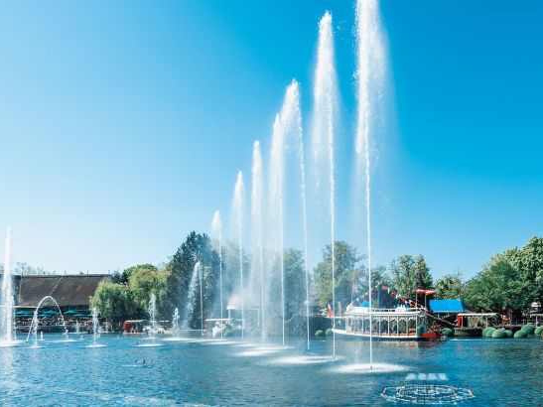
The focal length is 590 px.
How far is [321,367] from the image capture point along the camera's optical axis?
127 ft

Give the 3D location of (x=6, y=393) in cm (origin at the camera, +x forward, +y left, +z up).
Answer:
(2970, 1352, -970)

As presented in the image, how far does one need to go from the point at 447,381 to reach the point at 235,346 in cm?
3237

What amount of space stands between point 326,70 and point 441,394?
26.1 meters

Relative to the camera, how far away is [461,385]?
1215 inches

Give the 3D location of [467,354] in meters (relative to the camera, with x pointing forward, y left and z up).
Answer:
(50.44, -16.76, -12.98)

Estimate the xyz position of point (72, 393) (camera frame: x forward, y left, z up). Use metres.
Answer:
(29.37, 10.00, -9.58)

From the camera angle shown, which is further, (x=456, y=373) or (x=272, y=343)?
(x=272, y=343)

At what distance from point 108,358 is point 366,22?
33.3 metres

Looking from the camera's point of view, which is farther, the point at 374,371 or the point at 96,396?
the point at 374,371

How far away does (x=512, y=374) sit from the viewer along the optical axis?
35439 millimetres

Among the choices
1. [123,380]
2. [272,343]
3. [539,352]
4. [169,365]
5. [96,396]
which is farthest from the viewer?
[272,343]

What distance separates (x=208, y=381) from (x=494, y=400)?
15094mm

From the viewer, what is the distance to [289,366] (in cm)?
3939

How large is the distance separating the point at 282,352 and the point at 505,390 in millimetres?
24949

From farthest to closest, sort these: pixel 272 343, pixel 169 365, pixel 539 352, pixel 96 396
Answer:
pixel 272 343
pixel 539 352
pixel 169 365
pixel 96 396

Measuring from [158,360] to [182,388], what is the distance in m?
16.5

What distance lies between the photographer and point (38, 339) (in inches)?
3097

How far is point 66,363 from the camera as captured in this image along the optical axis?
44.4m

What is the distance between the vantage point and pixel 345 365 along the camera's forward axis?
1560 inches

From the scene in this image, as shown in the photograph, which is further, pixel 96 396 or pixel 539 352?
pixel 539 352

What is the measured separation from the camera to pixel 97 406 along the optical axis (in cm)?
2573

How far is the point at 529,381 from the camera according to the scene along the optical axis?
3228cm
